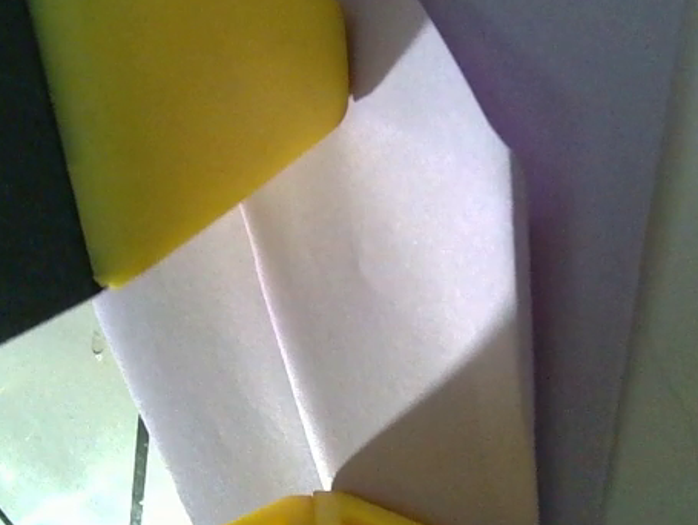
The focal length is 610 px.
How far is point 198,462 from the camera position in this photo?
11.0 centimetres

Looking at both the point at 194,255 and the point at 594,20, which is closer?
the point at 594,20

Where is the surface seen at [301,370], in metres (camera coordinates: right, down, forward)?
(-0.007, 0.016, 0.091)

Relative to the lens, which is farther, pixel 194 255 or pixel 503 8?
pixel 194 255

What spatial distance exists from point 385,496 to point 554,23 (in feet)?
0.204

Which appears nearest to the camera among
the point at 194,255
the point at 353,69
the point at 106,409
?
the point at 353,69

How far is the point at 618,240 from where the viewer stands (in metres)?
0.063

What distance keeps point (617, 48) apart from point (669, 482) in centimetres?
4.4

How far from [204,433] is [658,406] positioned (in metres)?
0.075

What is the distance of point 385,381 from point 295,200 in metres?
0.028

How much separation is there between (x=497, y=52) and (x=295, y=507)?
0.063m

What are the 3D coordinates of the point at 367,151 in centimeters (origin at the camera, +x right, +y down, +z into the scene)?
(0.2, -1.4, 7.9)

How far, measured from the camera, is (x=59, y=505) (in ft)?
0.489

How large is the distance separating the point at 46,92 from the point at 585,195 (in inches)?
2.04

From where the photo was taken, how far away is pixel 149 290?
111 mm

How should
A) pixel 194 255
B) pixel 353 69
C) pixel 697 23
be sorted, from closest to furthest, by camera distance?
pixel 697 23, pixel 353 69, pixel 194 255

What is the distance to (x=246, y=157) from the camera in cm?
6.4

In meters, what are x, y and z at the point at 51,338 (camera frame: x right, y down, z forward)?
(-0.071, 0.018, 0.137)

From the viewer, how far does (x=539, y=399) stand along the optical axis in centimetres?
7.0

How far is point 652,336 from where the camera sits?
0.062 meters

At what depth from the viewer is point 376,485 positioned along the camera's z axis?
8.5 centimetres

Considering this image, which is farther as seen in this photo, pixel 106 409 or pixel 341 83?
pixel 106 409

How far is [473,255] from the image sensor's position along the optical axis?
0.237 ft
